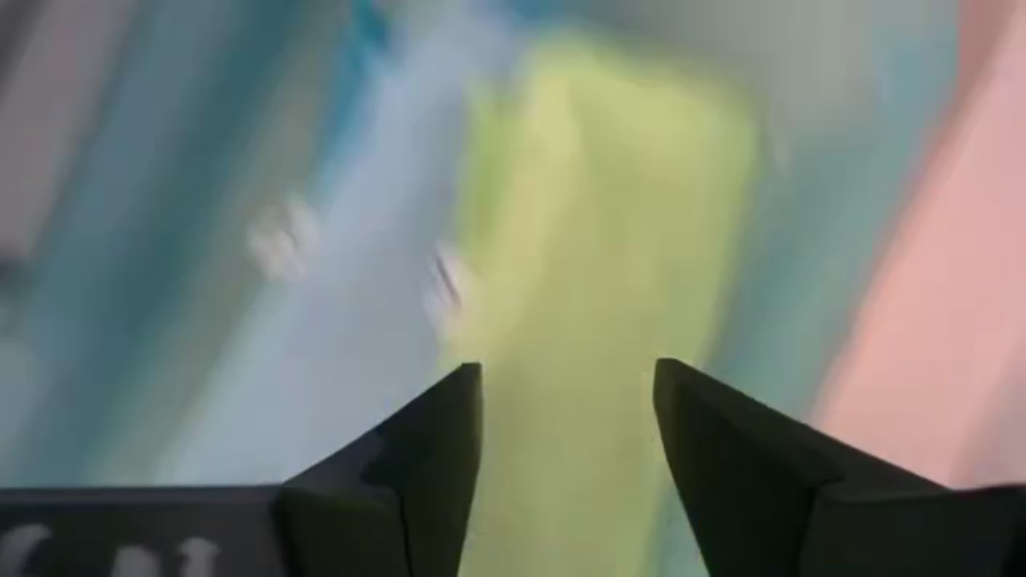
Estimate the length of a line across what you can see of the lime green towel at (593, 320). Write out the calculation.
True size ≈ 8.7 cm
Edges: (458, 288), (706, 348)
Apparent size = √((706 - 458)² + (348 - 288)²) = 255 px
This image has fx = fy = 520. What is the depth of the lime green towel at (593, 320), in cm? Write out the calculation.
Depth = focal length × true size / apparent size = 520 × 8.7 / 255 = 17.7 cm
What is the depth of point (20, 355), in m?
0.211
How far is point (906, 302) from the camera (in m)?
0.167
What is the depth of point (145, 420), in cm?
20.1
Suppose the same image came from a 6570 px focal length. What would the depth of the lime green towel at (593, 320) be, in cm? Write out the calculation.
Depth = focal length × true size / apparent size = 6570 × 8.7 / 255 = 224.2 cm
